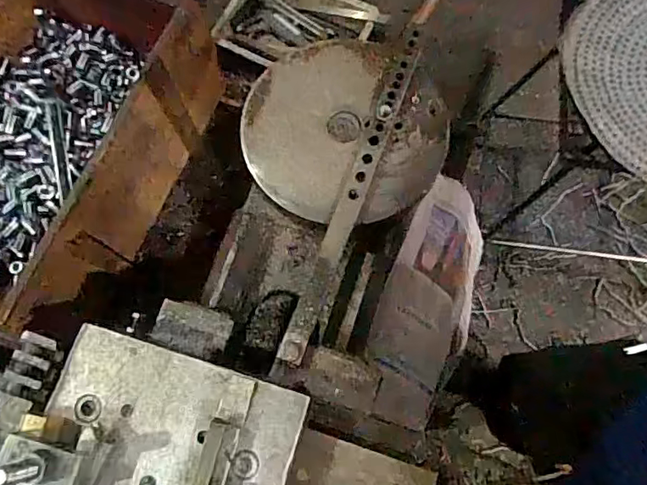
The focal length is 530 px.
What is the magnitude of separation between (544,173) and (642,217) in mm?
259

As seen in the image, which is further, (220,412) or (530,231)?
(530,231)

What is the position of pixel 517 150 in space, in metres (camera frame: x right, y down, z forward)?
(0.494, -0.234, 1.352)

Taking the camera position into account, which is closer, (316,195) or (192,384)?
(192,384)

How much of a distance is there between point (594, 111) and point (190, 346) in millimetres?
594

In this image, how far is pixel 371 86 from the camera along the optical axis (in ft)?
1.621

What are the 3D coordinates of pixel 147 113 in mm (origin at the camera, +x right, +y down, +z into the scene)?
(-173, -127, 517)

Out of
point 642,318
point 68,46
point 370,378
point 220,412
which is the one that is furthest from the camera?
point 642,318

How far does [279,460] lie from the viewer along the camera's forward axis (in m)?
0.359

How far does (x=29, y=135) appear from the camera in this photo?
22.31 inches

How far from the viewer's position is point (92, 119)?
0.579 meters

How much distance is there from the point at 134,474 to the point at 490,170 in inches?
47.54

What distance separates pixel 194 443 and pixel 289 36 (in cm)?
49.7

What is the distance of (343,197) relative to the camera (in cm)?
46.2

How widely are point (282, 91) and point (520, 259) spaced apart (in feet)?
3.188

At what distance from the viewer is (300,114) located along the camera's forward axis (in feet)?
1.617

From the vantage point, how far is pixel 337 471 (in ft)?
1.283

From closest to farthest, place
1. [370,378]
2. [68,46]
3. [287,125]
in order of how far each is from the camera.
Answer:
[370,378] → [287,125] → [68,46]

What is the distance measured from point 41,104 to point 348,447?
1.547ft

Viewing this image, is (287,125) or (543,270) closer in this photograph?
(287,125)

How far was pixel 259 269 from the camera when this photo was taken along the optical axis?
0.492 metres

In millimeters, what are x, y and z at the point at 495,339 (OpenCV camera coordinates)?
(414, 234, 1278)

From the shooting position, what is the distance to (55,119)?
1.854 feet
